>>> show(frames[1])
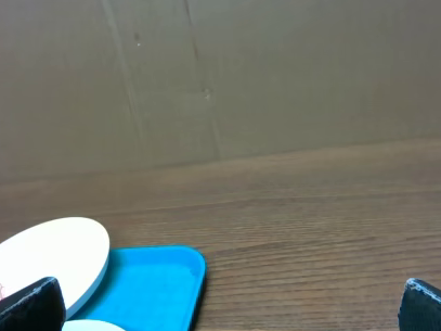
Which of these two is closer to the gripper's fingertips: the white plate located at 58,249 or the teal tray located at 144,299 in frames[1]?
The teal tray
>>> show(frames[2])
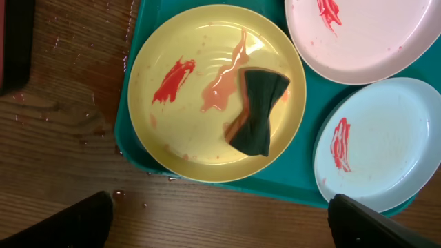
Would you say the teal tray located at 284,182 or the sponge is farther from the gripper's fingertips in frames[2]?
The teal tray
